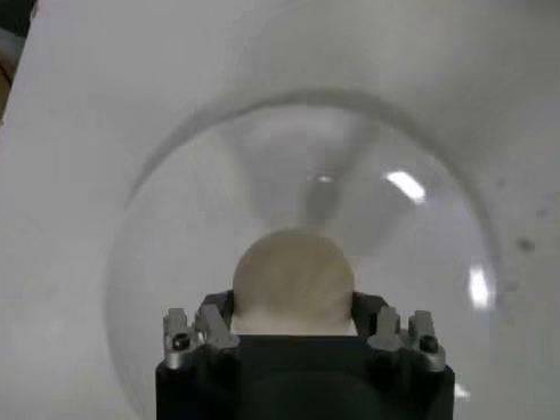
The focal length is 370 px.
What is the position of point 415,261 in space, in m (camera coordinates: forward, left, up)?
(0.307, -0.111, -0.043)

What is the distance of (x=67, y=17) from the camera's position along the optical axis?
0.278 meters

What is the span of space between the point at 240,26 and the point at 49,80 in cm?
15.2

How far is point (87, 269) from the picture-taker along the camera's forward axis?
11.98 inches

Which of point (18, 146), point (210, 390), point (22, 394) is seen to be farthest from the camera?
point (22, 394)

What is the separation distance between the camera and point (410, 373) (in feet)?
0.489

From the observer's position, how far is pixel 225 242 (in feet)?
0.993

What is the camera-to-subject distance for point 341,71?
29.1cm

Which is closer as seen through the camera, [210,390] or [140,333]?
[210,390]

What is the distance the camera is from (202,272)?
1.001ft

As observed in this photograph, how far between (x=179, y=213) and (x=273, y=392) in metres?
0.190

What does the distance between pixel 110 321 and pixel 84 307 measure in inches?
1.17

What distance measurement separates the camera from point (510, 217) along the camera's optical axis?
0.312 m

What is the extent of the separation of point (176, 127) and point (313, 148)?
10.9cm

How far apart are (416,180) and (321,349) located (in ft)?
0.587

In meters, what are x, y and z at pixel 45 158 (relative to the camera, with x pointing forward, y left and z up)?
(0.291, 0.186, 0.041)

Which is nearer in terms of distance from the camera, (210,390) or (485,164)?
(210,390)

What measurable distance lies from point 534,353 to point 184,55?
1.272 ft

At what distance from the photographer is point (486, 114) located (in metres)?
0.299

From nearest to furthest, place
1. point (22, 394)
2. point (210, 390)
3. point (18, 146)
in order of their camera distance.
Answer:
point (210, 390) → point (18, 146) → point (22, 394)

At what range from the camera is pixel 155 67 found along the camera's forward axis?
286 mm

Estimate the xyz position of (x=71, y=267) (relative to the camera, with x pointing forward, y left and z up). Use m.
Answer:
(0.304, 0.172, -0.047)

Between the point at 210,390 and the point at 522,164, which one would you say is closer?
the point at 210,390
